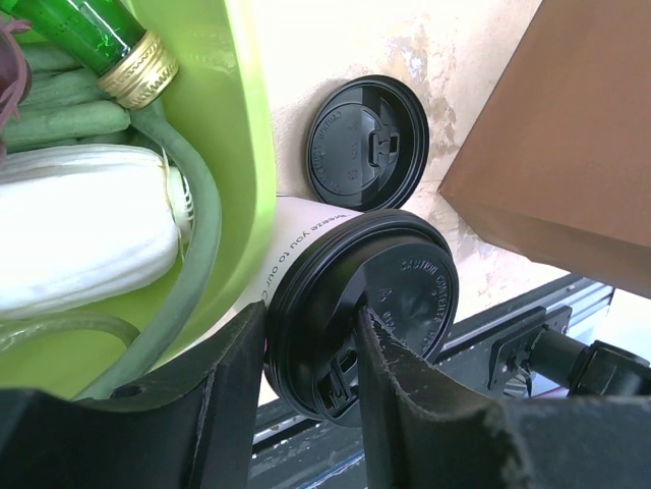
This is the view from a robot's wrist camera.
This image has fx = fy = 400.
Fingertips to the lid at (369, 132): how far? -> ~0.153 m
